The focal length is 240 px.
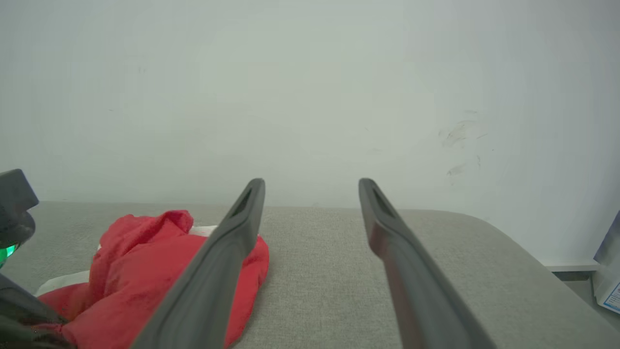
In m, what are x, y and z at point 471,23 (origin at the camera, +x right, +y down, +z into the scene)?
(0.332, -0.302, 0.464)

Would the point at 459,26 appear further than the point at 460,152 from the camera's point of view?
No

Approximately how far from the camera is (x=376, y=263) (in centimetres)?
30.0

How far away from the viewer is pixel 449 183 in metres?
0.59

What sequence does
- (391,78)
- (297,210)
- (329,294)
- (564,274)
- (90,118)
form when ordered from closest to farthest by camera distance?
(329,294)
(297,210)
(391,78)
(90,118)
(564,274)

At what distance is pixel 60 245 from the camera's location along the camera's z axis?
12.48 inches

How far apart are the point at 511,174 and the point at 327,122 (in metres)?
0.48

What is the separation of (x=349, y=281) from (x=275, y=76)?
436 millimetres

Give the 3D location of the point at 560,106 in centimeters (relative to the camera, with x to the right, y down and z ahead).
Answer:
(58.2, -15.1, 51.2)

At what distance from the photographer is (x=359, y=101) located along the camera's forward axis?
1.738ft

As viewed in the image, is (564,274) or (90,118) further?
(564,274)

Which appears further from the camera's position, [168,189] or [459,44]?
[168,189]

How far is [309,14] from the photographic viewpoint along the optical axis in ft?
1.55

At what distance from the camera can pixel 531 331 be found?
217mm

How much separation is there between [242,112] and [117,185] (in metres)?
0.42

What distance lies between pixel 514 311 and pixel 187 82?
676 millimetres

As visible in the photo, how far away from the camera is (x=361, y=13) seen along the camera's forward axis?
1.535ft

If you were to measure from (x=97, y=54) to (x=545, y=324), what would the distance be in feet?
2.92

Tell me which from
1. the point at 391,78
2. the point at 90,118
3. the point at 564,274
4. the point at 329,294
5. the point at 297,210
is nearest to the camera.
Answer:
the point at 329,294

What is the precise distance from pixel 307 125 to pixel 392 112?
0.643ft

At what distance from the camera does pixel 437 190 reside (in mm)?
599

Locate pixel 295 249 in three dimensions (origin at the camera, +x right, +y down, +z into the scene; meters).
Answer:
(-0.017, 0.105, 0.320)

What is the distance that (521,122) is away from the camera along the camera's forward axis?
529mm
